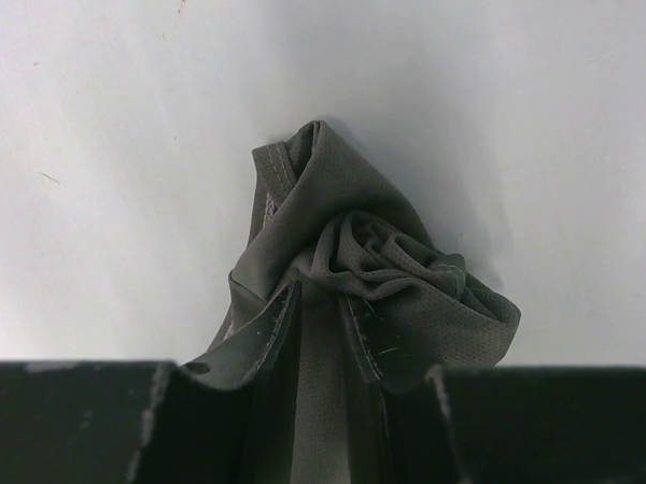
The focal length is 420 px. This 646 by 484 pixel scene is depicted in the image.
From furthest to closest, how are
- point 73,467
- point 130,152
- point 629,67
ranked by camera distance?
point 130,152, point 629,67, point 73,467

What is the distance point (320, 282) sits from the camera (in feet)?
0.436

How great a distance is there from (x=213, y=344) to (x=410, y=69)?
15.1 cm

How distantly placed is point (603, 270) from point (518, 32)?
76 mm

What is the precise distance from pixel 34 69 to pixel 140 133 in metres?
0.068

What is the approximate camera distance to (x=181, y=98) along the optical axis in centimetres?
17.1

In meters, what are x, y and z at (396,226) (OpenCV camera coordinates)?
(0.025, -0.005, 0.142)

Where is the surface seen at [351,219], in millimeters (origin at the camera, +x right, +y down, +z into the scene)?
(9, -7, 136)

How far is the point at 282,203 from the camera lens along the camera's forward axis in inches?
5.49

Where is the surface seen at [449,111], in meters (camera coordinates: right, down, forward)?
(0.040, -0.041, 0.132)

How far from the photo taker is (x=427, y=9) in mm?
125

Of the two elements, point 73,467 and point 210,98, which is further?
point 210,98

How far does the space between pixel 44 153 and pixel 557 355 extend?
0.825 feet

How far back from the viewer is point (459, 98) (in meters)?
0.130

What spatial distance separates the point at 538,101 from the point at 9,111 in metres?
0.247

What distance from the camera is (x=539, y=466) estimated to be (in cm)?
3.0

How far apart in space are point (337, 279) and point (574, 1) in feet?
0.327

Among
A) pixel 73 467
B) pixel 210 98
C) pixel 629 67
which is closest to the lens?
pixel 73 467

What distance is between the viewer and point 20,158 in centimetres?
22.6

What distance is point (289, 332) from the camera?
0.336 ft

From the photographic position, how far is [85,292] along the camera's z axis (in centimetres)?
24.2

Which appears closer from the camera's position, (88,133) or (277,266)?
(277,266)

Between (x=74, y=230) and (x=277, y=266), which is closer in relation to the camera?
(x=277, y=266)
